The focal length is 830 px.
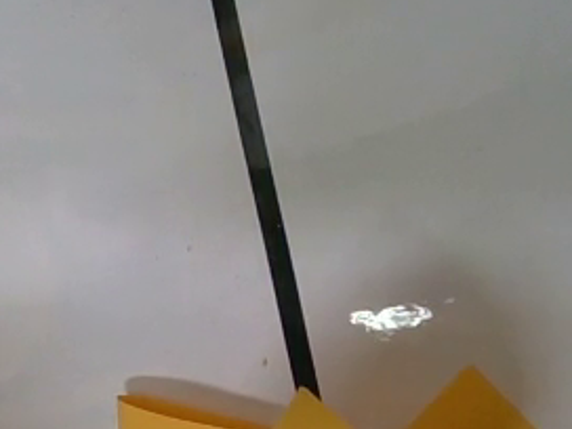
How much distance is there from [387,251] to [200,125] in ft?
0.111

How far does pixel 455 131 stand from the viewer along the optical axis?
0.314 feet

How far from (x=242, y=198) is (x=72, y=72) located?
0.040 meters

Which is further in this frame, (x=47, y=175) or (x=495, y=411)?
(x=47, y=175)

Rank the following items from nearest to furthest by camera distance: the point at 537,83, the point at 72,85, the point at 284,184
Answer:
1. the point at 537,83
2. the point at 284,184
3. the point at 72,85

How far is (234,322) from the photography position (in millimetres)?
118

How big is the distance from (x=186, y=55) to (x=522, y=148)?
50 mm

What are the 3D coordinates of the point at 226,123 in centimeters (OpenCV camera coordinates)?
(-0.8, -1.2, 11.5)

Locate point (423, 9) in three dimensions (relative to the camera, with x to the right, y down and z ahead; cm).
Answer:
(1.5, -2.2, 9.7)

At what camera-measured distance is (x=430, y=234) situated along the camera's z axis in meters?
0.099

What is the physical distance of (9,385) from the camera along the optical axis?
0.156 m

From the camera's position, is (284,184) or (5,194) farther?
(5,194)

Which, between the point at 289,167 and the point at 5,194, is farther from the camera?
the point at 5,194

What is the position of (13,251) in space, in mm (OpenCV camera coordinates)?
(-51, 7, 150)

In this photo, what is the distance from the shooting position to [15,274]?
151 mm

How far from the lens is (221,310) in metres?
0.120

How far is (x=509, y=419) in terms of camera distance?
9.5cm

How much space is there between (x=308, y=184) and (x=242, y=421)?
0.120 ft

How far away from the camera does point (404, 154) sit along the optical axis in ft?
0.327

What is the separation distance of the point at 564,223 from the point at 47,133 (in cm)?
8.7

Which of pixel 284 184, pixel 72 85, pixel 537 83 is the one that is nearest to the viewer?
pixel 537 83

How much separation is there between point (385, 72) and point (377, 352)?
0.110 ft

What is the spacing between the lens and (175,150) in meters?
0.122
